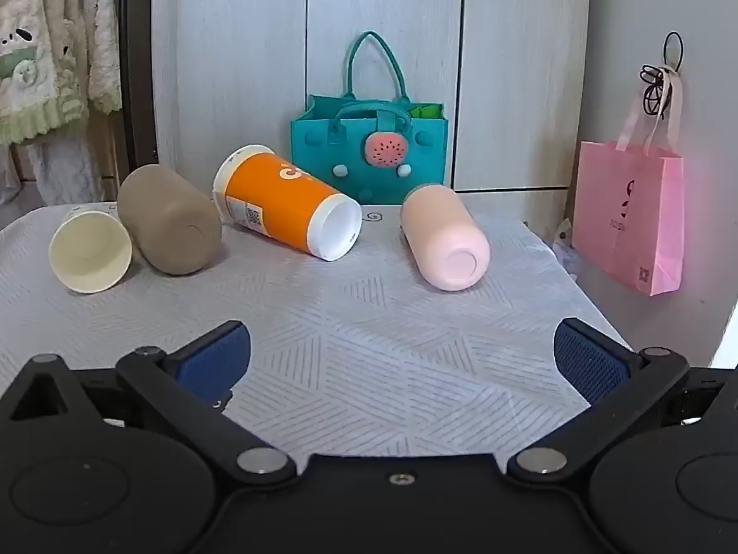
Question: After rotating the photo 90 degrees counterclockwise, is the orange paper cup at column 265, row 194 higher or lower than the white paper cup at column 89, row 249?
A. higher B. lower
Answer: A

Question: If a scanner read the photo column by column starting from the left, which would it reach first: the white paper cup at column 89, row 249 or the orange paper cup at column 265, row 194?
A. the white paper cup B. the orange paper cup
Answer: A

